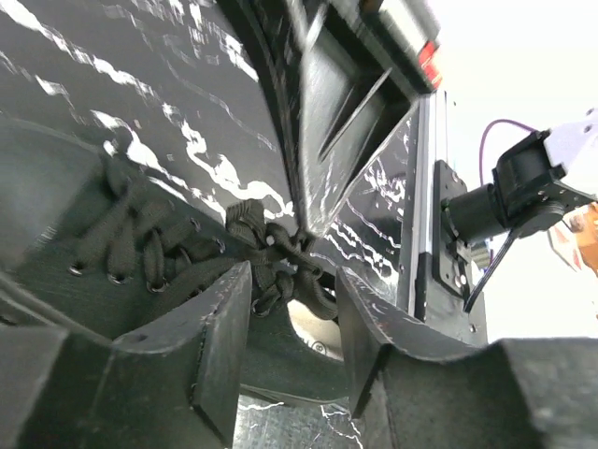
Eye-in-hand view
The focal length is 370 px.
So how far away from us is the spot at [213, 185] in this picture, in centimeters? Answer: 26.1
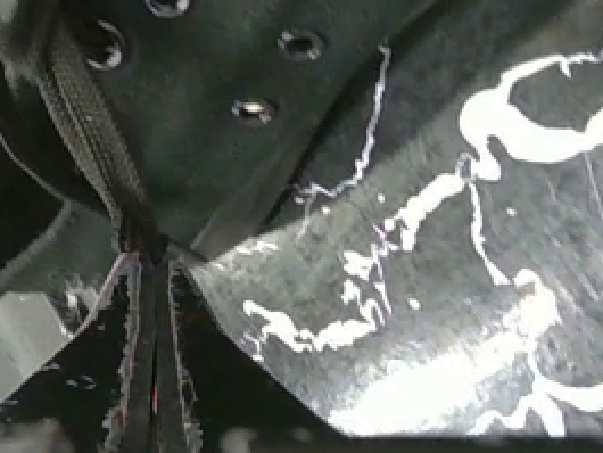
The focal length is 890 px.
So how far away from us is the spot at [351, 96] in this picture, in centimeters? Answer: 21.0
